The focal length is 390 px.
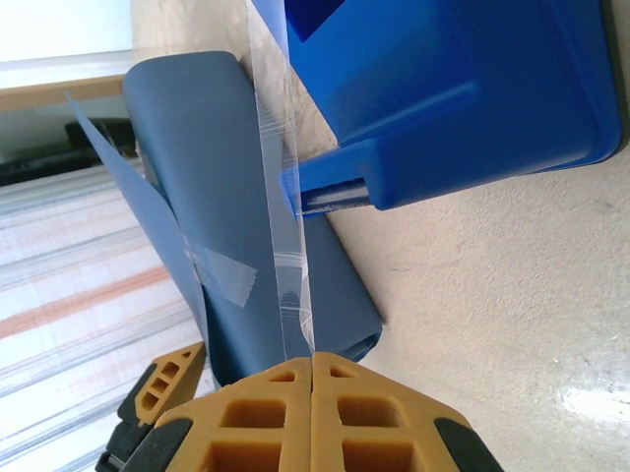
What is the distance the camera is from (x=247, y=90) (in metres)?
0.236

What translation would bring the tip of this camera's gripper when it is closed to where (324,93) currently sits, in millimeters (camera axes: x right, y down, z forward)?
(2, -72, 11)

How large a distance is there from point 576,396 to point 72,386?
2.917 ft

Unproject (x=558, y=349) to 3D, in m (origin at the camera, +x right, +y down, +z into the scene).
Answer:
(0.079, 0.037, 0.124)

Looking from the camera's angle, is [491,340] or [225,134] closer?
[491,340]

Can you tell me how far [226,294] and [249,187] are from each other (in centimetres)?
5.8

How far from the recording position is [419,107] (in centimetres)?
8.3

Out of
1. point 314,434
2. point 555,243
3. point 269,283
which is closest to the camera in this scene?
point 314,434

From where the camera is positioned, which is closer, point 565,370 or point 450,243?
point 565,370

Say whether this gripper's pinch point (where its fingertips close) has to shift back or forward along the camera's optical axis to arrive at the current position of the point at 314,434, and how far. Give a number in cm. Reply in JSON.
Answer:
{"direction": "back", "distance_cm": 3.4}

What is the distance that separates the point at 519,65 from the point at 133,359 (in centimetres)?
90.5

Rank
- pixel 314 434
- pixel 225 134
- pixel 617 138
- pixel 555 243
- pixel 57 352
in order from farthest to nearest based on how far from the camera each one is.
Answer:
pixel 57 352 > pixel 225 134 > pixel 555 243 > pixel 617 138 > pixel 314 434

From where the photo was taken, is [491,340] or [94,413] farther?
[94,413]

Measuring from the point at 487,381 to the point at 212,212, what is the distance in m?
0.147

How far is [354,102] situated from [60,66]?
649 millimetres

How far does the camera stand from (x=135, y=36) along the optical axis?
51.1 cm

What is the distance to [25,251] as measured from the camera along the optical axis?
77.6 cm

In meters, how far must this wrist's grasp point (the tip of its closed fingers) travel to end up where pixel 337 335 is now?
0.102

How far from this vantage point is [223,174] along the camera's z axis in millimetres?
207

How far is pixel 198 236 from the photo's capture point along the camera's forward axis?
0.647 feet

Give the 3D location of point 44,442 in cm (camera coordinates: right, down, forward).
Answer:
(-50.8, 39.5, 73.0)

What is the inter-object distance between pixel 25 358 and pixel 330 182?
2.958ft

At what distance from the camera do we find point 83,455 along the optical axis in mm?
749

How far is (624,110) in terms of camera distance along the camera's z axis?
88 millimetres

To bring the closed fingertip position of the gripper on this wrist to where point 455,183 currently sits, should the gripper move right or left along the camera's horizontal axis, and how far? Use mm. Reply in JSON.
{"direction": "right", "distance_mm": 26}

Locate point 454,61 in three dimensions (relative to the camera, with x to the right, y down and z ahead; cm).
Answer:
(2.6, -3.2, 7.2)

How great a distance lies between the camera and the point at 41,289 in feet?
2.544
